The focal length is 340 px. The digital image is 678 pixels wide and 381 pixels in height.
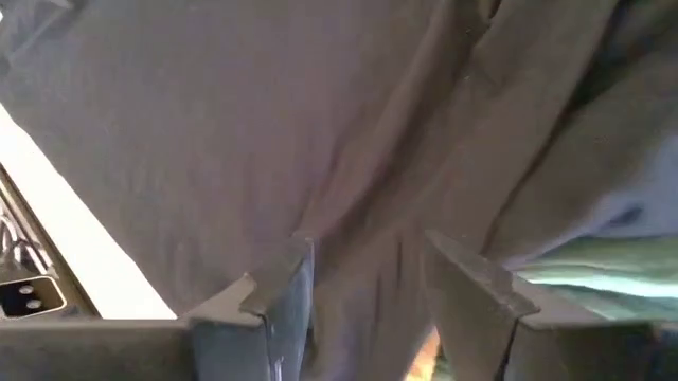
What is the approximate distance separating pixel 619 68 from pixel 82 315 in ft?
1.376

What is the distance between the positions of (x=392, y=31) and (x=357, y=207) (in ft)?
0.369

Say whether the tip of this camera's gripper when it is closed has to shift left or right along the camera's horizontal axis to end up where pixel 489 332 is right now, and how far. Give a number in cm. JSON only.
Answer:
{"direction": "right", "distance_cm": 2.0}

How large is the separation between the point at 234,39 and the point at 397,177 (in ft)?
0.568

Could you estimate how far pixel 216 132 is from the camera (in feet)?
0.880

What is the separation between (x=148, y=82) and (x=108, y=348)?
0.327m

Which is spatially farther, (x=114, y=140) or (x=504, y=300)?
(x=114, y=140)

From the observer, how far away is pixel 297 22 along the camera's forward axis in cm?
24.6

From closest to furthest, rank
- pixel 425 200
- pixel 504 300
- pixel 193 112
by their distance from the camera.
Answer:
pixel 504 300 → pixel 425 200 → pixel 193 112

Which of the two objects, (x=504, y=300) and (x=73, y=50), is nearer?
(x=504, y=300)

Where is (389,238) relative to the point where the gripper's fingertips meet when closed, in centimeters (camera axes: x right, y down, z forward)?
(1.6, 0.7, 7.6)

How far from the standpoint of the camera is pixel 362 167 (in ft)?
0.687

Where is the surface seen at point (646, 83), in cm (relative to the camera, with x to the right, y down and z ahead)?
(10.6, -3.8, 11.9)

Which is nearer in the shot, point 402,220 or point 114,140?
point 402,220

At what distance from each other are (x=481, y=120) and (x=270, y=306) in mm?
154

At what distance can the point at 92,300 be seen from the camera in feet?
1.041

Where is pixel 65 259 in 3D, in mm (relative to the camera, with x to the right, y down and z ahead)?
(-272, 68, 339)

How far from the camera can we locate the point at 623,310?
132mm

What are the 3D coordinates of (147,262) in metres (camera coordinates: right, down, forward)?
(-0.159, 0.059, 0.285)

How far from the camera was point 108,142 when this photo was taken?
1.050ft

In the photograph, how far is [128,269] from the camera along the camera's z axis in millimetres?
298

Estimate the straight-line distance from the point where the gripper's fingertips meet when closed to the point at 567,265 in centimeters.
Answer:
8.3

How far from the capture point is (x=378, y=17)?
0.221m

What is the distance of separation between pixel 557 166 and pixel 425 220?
6.4cm

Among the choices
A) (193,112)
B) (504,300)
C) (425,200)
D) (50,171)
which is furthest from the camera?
(50,171)

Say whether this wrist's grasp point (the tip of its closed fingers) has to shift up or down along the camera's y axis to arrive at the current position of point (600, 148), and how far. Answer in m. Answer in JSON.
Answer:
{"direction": "up", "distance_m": 0.034}

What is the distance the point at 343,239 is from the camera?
0.698 feet
